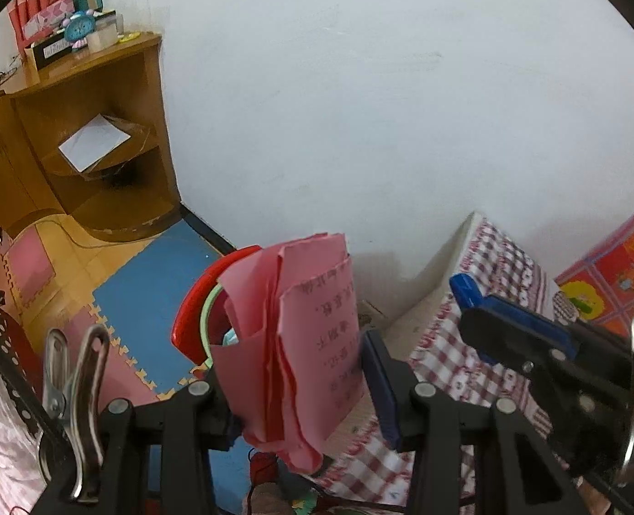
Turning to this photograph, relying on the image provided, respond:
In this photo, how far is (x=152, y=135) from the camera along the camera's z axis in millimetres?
736

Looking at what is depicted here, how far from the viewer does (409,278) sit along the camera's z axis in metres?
0.57

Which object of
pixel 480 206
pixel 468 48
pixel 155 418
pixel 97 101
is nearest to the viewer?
pixel 155 418

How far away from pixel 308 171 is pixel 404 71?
284 mm

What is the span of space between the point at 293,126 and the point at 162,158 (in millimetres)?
591

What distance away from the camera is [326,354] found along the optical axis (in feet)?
0.29

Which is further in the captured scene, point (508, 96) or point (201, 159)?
point (201, 159)

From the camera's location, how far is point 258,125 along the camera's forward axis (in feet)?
1.72

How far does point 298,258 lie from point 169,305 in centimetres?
103.5

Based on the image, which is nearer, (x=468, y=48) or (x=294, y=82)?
(x=468, y=48)

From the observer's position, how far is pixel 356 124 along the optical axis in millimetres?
408

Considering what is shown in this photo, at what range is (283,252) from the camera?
8.1cm

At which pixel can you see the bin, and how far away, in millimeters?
(193,312), 494 millimeters

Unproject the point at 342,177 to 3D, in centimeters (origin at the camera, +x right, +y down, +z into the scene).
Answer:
(4.7, -14.5, 50.1)

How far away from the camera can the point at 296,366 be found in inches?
3.04

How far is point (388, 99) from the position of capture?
0.35 metres

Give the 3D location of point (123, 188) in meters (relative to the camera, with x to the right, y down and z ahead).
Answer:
(-0.867, -0.314, 1.024)

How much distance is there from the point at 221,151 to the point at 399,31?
52.6 centimetres
